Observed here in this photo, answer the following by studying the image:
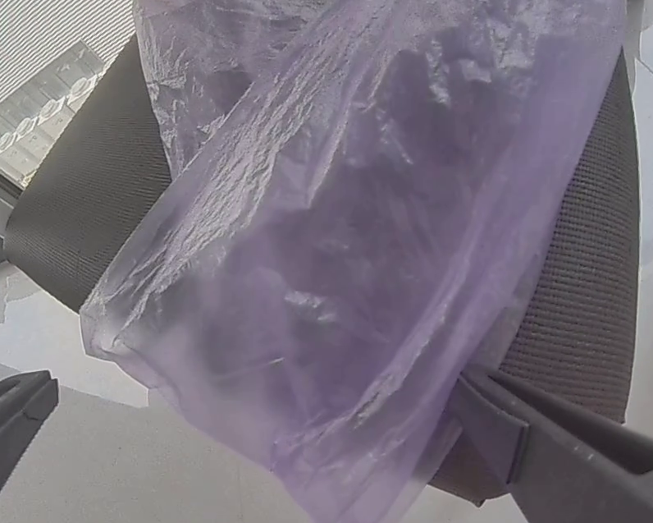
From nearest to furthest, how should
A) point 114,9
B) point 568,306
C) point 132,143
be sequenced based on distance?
point 568,306, point 132,143, point 114,9

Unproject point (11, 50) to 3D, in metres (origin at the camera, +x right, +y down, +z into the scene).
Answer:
(-0.575, -0.370, 0.574)

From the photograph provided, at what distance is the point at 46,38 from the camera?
1.894 ft

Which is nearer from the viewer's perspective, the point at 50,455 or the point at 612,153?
the point at 612,153

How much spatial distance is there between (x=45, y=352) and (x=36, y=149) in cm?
45.9

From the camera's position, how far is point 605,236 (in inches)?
4.93

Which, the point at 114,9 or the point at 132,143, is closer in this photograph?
the point at 132,143

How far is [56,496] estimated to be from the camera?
0.64m

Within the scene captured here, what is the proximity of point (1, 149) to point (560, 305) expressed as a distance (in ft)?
3.42

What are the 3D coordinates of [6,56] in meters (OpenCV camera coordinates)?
(-0.592, -0.363, 0.579)

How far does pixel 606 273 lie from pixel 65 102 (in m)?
0.89

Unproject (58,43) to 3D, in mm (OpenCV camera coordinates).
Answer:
(-477, -380, 591)

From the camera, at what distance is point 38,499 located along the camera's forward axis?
2.114ft

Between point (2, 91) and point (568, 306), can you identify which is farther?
point (2, 91)

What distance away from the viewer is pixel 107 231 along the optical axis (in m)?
0.23

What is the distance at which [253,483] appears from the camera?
21.95 inches

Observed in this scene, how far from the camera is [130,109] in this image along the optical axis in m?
0.25

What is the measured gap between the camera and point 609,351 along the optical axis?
117mm

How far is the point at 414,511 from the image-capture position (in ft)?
1.57

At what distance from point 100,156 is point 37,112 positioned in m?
0.67

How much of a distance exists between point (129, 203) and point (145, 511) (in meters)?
0.57

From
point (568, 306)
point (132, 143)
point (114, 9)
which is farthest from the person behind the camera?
point (114, 9)

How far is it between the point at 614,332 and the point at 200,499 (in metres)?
0.60
